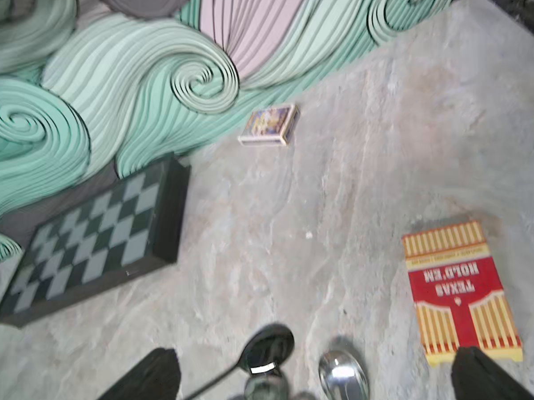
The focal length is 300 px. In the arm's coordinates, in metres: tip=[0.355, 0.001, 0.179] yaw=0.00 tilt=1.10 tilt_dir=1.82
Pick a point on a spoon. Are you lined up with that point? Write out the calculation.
Spoon: at (267, 350)
Spot straight below the gripper: (410, 387)
Error right in the picture ≈ -0.132 m
Error up in the picture ≈ 0.030 m
Picture right, in the arm's axes = (cos(yaw), sin(yaw)) = (cos(0.00), sin(0.00)) = (1.000, 0.000)
Picture up, in the arm's axes = (-sin(yaw), cos(yaw)) = (0.000, 1.000)
Move = error right × picture right + error up × picture up = -0.132 × (1.000, 0.000) + 0.030 × (0.000, 1.000) = (-0.132, 0.030) m
Target = tip + move = (0.355, 0.001) + (-0.132, 0.030) = (0.223, 0.031) m
Length of the move = √((-0.132)² + 0.030²) = 0.135 m
Lined up (within 0.02 m)? 0.135 ≥ 0.02, so no
